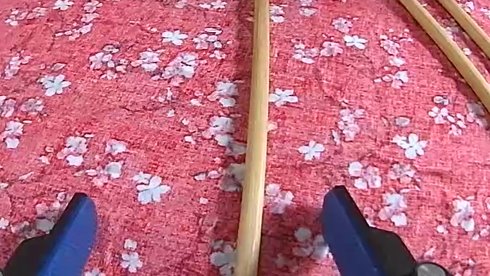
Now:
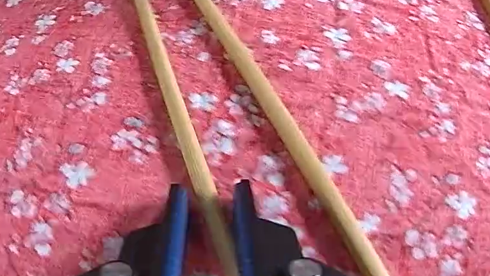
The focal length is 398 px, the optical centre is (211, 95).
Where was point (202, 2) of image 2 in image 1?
[451, 5]
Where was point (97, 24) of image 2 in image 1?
[365, 8]
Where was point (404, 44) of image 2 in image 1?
out of view
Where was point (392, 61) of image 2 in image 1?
out of view
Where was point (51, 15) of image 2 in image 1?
out of view
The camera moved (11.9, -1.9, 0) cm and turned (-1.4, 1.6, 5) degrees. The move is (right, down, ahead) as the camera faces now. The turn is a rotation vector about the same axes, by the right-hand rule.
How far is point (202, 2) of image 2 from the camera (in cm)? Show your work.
In image 1: (451, 5)
Lens distortion: too large to triangulate
Depth by eye: about 17.6 cm
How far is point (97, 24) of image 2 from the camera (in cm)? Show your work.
In image 1: (365, 8)
Lens distortion: too large to triangulate
Depth by eye: about 17.9 cm
